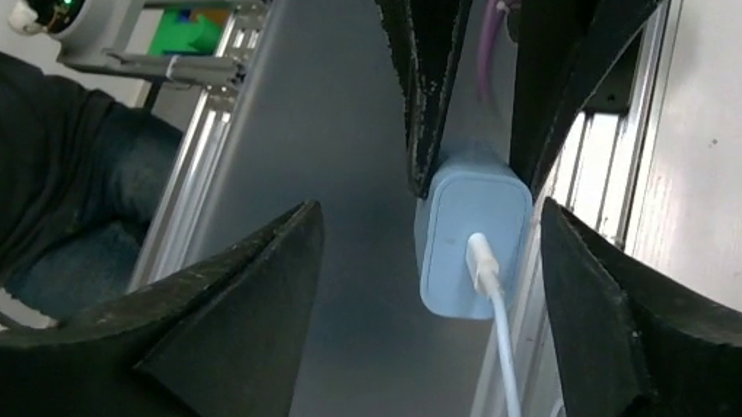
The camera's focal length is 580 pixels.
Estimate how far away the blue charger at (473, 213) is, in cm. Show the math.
Actual size ~ 5.0 cm
Edges: (451, 316), (488, 148)
Apparent size = sqrt((488 - 451)**2 + (316 - 148)**2) = 172 px
Depth = focal length * actual size / apparent size = 580 * 5.0 / 172 = 16.9 cm
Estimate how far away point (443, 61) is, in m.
0.140
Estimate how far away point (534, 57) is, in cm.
16.6
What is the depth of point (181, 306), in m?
0.080
